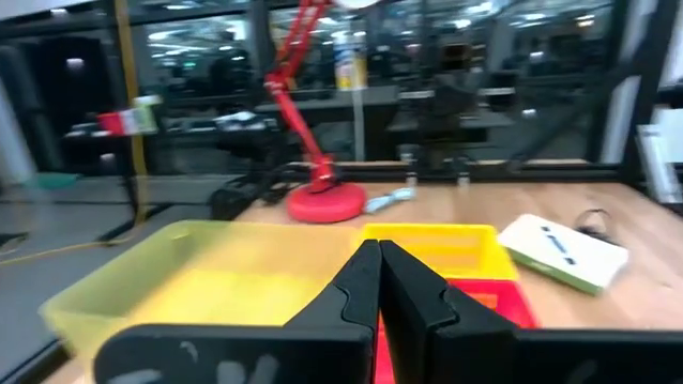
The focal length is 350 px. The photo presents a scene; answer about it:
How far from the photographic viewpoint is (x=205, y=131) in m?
2.180

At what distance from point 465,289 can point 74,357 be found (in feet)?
1.221

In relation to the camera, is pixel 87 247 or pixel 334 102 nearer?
pixel 334 102

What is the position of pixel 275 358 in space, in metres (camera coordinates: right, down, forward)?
(-0.007, 0.017, 0.036)

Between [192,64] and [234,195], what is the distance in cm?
319.8

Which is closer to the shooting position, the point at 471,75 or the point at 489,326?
the point at 489,326

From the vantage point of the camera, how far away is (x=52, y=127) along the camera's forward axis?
3.682 meters

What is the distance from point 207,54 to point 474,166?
3273mm

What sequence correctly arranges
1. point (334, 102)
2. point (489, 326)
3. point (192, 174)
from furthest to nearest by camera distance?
point (192, 174)
point (334, 102)
point (489, 326)

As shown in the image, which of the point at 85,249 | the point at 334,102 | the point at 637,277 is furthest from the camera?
the point at 85,249

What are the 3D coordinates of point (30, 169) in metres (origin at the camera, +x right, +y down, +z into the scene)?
(-3.389, -0.245, 3.773)

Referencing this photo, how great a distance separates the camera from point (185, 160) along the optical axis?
12.424 ft

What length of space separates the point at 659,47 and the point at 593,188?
0.256 m

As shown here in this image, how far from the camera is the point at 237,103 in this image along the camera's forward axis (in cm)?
339.4

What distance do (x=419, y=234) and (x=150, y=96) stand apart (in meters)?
2.350

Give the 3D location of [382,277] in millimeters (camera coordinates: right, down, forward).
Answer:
(10, 21, 84)

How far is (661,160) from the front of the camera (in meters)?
0.592

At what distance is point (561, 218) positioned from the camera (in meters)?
0.537

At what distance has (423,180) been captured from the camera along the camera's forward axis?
74.8 cm

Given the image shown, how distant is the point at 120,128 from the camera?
7.578 feet

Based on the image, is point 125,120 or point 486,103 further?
point 125,120

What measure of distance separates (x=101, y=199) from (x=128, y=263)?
3727mm

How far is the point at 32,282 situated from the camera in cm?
210.3
